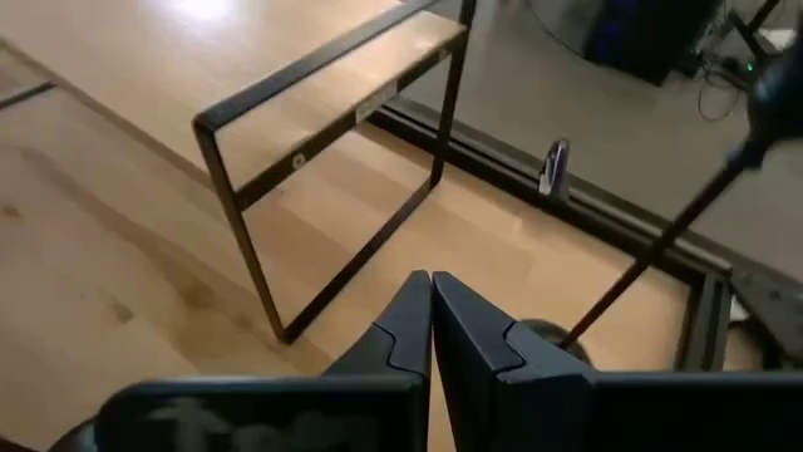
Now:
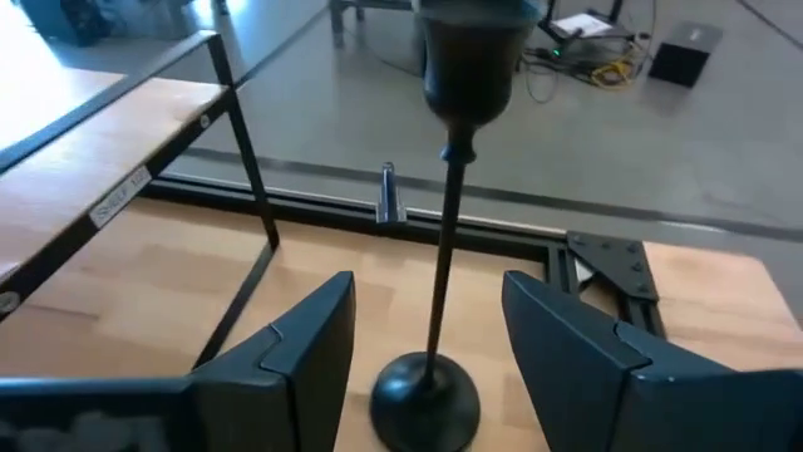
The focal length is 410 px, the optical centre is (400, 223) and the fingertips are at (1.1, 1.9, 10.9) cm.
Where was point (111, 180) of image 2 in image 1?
[373, 86]
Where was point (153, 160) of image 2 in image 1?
[401, 79]
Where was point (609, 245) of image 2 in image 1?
[779, 295]
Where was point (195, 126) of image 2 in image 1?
[434, 57]
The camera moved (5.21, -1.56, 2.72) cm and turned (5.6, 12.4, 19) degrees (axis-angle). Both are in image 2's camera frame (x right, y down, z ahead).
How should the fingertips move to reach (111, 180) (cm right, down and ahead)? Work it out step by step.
Match in image 1: (373, 86)
Lens distortion: small
With the camera's turn undone = (373, 86) rotated by (-5.6, -12.4, -19) degrees = (246, 154)
Disparity in x = 246 - 111 = 135 px
Pixels from centre = 246 - 400 = -154 px
Depth = (focal length · move right - pixels from centre · move ahead) / disparity = (410 · 5.21 - (-154) · 2.72) / 135 = (2136.1 - (-418.88)) / 135 = 2554.98 / 135 = 18.9 cm
Right of the camera ≈ -13.5 cm
Down from the camera ≈ -2.0 cm
From the fingertips = (right, down, depth) - fingertips = (-13.5, -2.0, 18.9) - (1.1, 1.9, 10.9) = (-14.6, -3.9, 8.0) cm
Between the fingers? no
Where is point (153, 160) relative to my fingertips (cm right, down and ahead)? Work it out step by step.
Match in image 1: (401, 79)
Lens distortion: small
With the camera's turn undone = (401, 79) rotated by (-5.6, -12.4, -19) degrees = (272, 140)
Disparity in x = 272 - 153 = 119 px
Pixels from centre = 272 - 400 = -128 px
Depth = (focal length · move right - pixels from centre · move ahead) / disparity = (410 · 5.21 - (-128) · 2.72) / 119 = (2136.1 - (-348.16)) / 119 = 2484.26 / 119 = 20.9 cm
Right of the camera = (x - centre x) · depth / focal length = (153 - 400) · 20.9 / 410 = -12.6 cm
Down from the camera = (y - centre y) · depth / focal length = (160 - 223) · 20.9 / 410 = -3.2 cm
From the fingertips = (right, down, depth) - fingertips = (-12.6, -3.2, 20.9) - (1.1, 1.9, 10.9) = (-13.7, -5.1, 10.0) cm
Between the fingers? no
